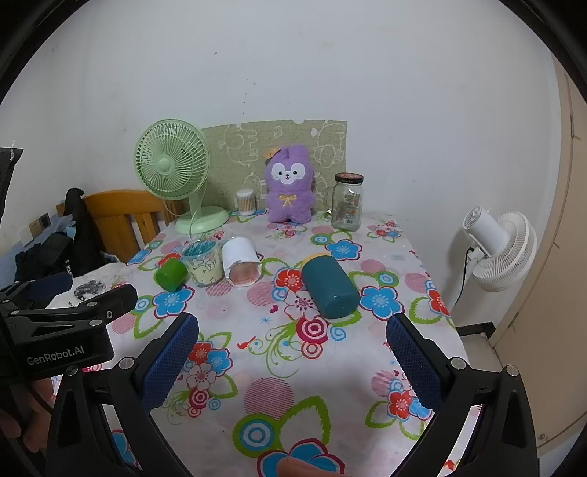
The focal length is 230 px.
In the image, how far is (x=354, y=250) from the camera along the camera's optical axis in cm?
49.3

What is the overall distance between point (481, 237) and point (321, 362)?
0.618 m

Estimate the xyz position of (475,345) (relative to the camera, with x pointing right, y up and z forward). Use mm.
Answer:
(1074, -559, 908)

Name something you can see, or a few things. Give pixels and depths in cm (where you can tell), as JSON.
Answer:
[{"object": "green cup", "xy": [171, 274], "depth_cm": 36.9}, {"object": "teal cup", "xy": [330, 288], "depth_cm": 31.7}, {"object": "white cup", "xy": [240, 265], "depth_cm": 38.1}, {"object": "clear patterned cup", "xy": [204, 264]}]

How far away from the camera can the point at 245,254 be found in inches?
15.16

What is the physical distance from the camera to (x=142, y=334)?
0.291 m

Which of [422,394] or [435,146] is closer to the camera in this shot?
[422,394]

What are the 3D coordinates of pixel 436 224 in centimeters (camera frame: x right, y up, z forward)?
(51.5, 9.3, 68.5)

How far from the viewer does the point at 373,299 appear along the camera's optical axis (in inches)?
14.17

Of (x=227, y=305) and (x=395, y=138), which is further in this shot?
(x=395, y=138)

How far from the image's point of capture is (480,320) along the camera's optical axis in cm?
92.4

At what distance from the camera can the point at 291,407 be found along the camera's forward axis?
212mm

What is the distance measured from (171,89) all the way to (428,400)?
0.874 meters

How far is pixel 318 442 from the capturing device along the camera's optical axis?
0.562 ft

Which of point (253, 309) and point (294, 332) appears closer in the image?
point (294, 332)

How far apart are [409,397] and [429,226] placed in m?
0.654

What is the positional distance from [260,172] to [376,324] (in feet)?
1.801

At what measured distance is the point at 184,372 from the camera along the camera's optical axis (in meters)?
0.244
